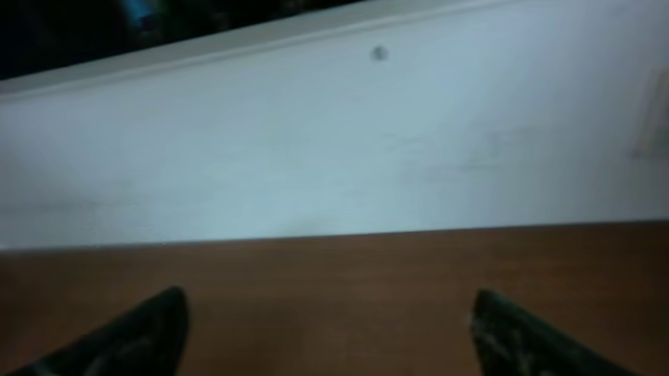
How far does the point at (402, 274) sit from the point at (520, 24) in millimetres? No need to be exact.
394
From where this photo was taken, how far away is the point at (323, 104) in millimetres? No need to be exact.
517
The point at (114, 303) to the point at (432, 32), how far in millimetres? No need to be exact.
721
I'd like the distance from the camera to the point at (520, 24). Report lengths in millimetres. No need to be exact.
417
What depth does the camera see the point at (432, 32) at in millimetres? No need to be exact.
437
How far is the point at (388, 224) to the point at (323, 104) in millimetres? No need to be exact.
258
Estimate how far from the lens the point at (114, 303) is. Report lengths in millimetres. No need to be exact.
643
